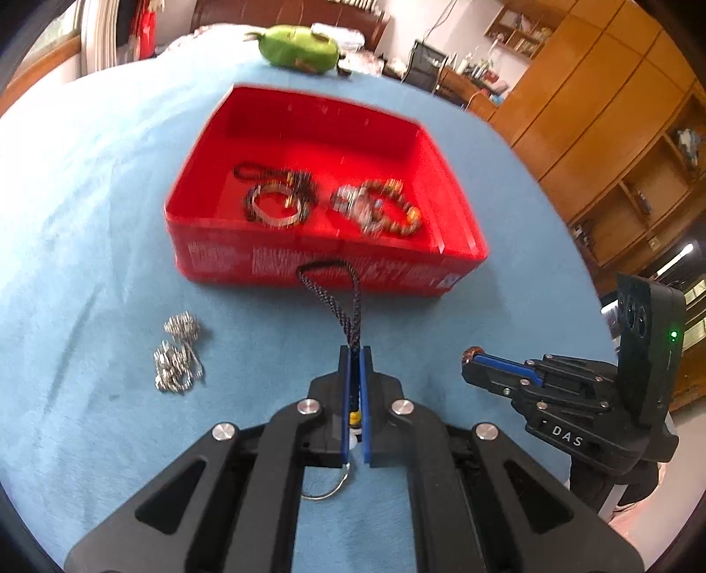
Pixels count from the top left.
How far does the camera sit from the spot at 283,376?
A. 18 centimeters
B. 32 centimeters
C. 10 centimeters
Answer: A.
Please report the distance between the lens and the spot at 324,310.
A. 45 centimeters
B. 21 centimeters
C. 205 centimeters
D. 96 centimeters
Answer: B.
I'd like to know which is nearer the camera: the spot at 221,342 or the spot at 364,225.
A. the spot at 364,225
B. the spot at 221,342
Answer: B.
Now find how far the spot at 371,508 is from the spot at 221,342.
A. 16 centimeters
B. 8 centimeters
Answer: A.
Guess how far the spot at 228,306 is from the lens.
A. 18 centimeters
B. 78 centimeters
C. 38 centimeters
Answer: A.
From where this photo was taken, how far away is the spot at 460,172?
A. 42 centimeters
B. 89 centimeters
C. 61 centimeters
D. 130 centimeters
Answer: A.
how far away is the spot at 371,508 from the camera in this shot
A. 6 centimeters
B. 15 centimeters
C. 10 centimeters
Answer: B.
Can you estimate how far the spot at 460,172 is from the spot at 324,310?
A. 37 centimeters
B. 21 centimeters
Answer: A.
